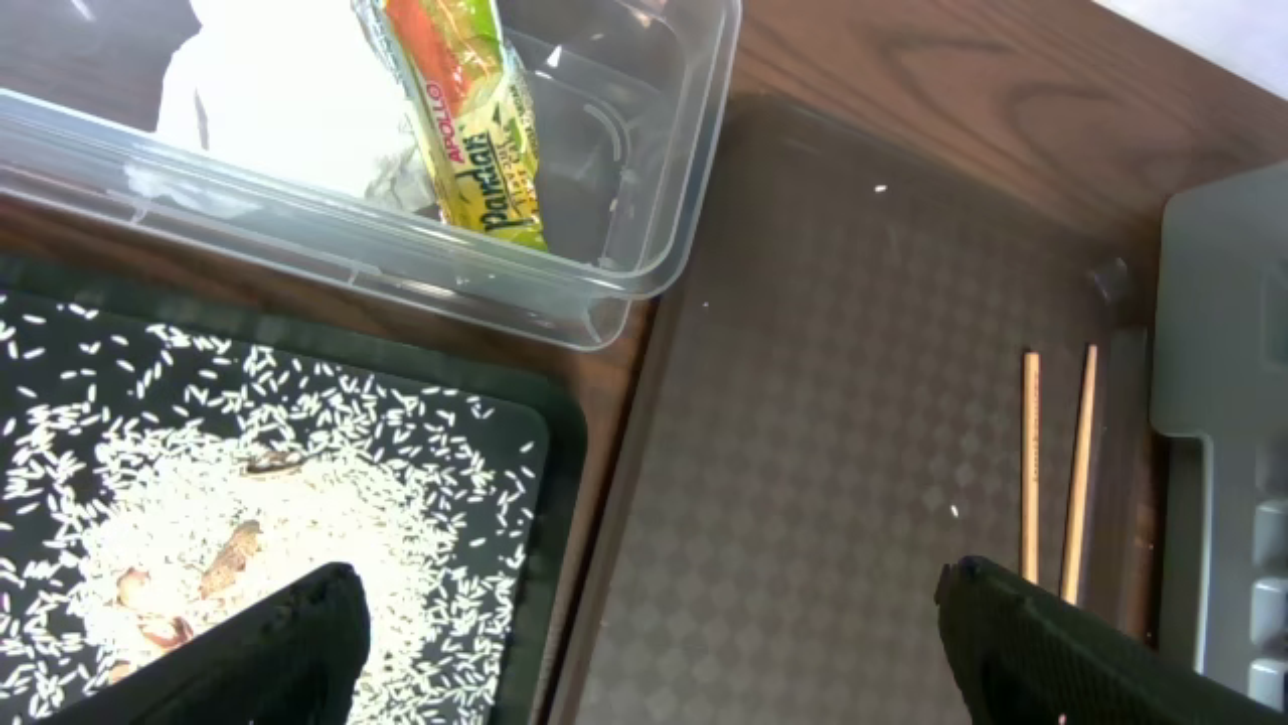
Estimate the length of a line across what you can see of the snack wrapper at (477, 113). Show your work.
True size ≈ 4.9 cm
Edges: (419, 138), (528, 92)
Apparent size = sqrt((528 - 419)^2 + (138 - 92)^2) = 118 px
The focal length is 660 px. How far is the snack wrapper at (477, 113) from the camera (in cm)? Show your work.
Depth = focal length * true size / apparent size = 660 * 4.9 / 118 = 27.4 cm
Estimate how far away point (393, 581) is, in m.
0.271
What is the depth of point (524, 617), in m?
0.284
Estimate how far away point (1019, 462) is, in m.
0.369
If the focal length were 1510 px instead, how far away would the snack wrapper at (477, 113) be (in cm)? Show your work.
Depth = focal length * true size / apparent size = 1510 * 4.9 / 118 = 62.7 cm
